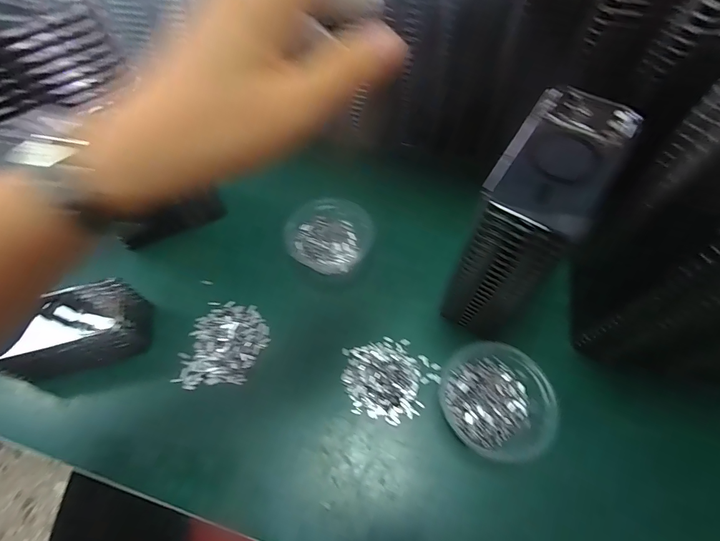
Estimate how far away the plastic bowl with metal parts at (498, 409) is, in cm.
38.8
